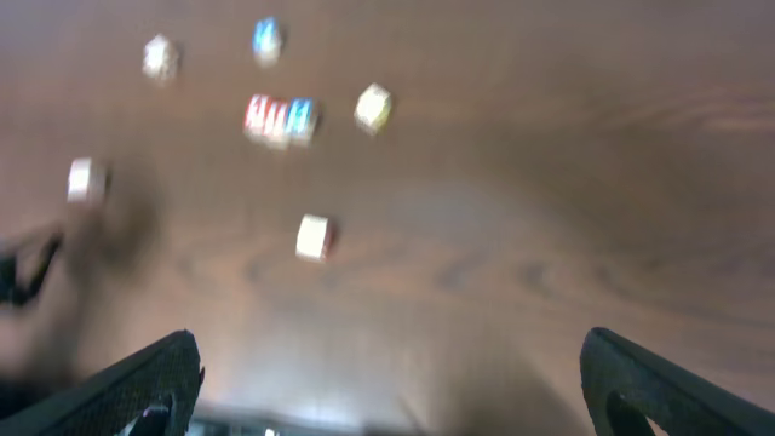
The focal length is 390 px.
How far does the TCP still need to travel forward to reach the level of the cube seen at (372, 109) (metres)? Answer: Approximately 0.444 metres
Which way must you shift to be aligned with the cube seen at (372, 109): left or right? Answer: Left
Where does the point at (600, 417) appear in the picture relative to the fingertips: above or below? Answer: Below
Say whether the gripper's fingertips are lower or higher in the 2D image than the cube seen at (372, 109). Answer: Lower
